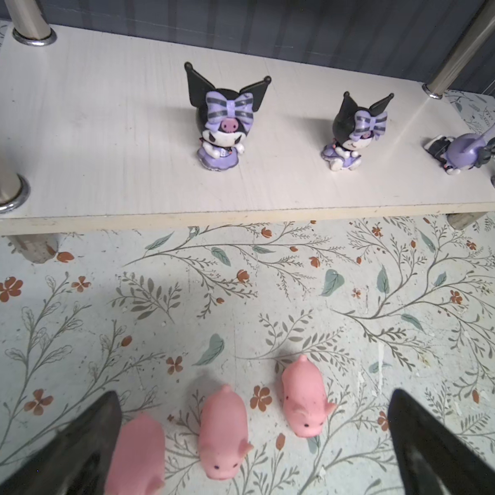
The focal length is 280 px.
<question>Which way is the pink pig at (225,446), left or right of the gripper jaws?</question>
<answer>Left</answer>
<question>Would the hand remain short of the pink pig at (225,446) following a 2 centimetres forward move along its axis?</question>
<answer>Yes</answer>
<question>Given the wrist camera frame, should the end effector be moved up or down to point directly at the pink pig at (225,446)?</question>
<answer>Down</answer>
